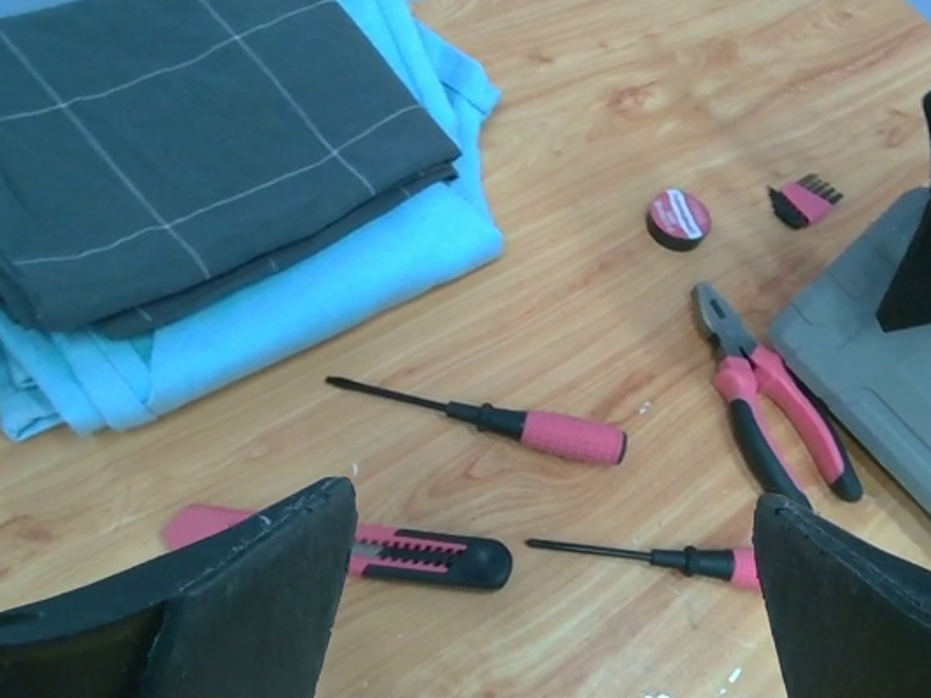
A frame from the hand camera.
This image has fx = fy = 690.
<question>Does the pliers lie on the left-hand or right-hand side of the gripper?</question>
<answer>right</answer>
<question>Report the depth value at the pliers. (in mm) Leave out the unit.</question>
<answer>409</answer>
